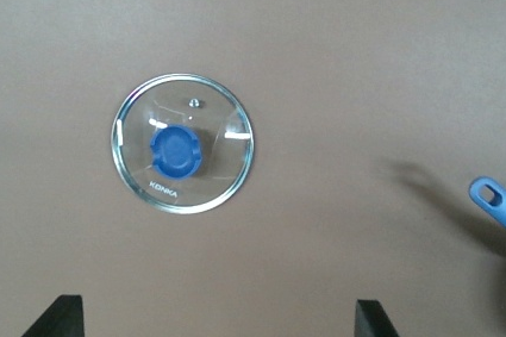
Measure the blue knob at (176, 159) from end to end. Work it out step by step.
Actual size ≈ 6.0 cm
Edges: (176, 125), (176, 179)
Size in pixels = 179 - 125 = 54 px
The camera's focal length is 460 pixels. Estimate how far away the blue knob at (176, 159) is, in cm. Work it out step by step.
Depth = focal length * actual size / size in pixels = 460 * 6.0 / 54 = 51.1 cm
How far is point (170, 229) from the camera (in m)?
0.587
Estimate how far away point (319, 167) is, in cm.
57.1
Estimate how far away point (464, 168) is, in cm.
56.8
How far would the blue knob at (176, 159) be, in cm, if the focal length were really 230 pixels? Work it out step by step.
Depth = focal length * actual size / size in pixels = 230 * 6.0 / 54 = 25.6 cm
